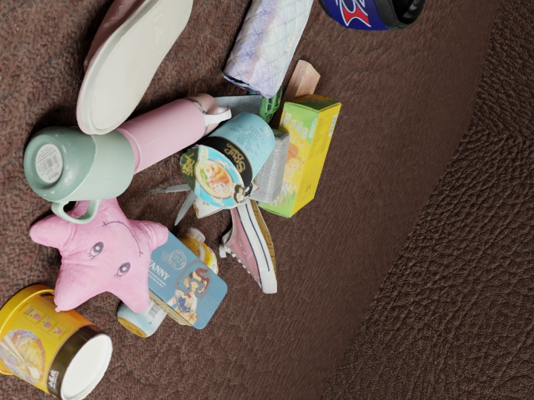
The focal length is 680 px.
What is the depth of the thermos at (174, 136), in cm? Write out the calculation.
Edge pixels: (134, 159), (230, 111)
Real span across the line of sight ≈ 14.3 cm
Span in pixels = √((230 − 134)² + (159 − 111)²) = 107 px
Depth = focal length × real span ÷ span in pixels = 680 × 14.3 ÷ 107 = 90.9 cm
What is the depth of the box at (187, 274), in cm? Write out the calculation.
Edge pixels: (150, 255), (215, 311)
Real span across the line of sight ≈ 12.7 cm
Span in pixels = √((215 − 150)² + (311 − 255)²) = 86 px
Depth = focal length × real span ÷ span in pixels = 680 × 12.7 ÷ 86 = 100.4 cm
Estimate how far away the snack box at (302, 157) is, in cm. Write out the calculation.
Edge pixels: (316, 94), (279, 215)
Real span across the line of sight ≈ 24.0 cm
Span in pixels = √((316 − 279)² + (215 − 94)²) = 127 px
Depth = focal length × real span ÷ span in pixels = 680 × 24.0 ÷ 127 = 128.5 cm
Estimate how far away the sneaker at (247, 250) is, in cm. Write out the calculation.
Edge pixels: (247, 200), (269, 294)
Real span across the line of sight ≈ 18.4 cm
Span in pixels = √((269 − 247)² + (294 − 200)²) = 97 px
Depth = focal length × real span ÷ span in pixels = 680 × 18.4 ÷ 97 = 129.0 cm
